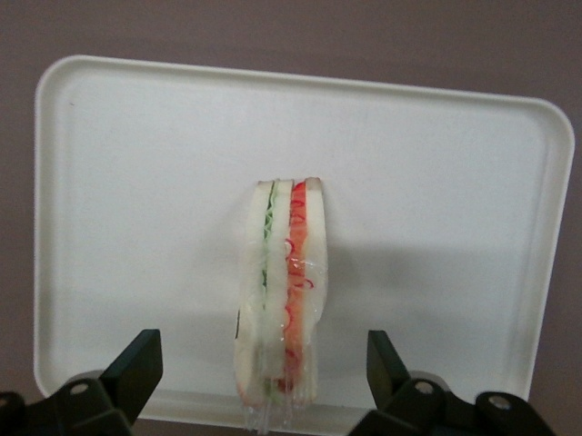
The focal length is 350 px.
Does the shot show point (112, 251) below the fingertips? No.
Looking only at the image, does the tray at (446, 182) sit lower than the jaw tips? No.
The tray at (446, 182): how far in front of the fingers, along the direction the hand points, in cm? Roughly 10.7 cm.
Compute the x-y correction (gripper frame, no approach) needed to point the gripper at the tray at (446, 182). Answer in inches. Go 4.9 in to the right and 2.6 in up.
